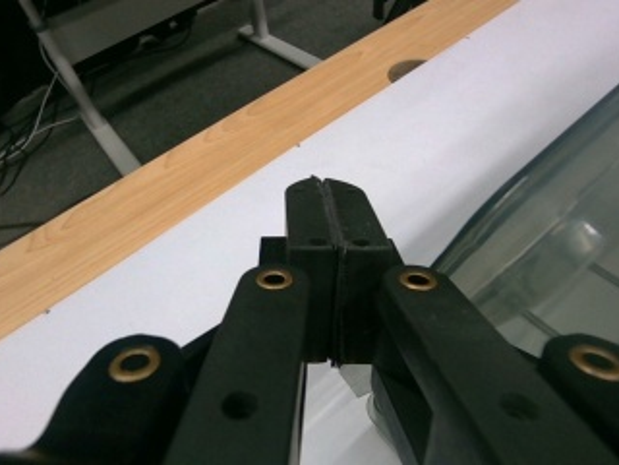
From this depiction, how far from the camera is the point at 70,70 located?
4.315ft

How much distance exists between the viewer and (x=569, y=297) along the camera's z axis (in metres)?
0.218

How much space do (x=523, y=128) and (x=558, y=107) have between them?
37 mm

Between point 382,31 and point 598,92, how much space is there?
21.5 centimetres

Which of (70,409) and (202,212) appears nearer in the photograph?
(70,409)

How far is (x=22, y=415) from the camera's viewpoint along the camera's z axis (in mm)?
209

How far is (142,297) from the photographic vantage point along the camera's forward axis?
247 mm

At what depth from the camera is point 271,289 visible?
7.7 cm

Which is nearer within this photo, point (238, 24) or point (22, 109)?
point (22, 109)

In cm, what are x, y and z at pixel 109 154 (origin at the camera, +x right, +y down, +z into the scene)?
(-67.3, -26.4, 138.3)

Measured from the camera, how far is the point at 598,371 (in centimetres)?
6.1

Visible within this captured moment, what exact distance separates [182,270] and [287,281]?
0.192 meters

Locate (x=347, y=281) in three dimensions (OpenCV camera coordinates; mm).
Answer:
(8, 10, 88)

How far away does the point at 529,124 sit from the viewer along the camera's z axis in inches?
12.01

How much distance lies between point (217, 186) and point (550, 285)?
233 millimetres

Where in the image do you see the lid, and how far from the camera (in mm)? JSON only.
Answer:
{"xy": [581, 241], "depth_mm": 237}

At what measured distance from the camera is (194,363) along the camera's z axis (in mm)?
70

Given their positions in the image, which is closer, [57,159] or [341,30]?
[57,159]
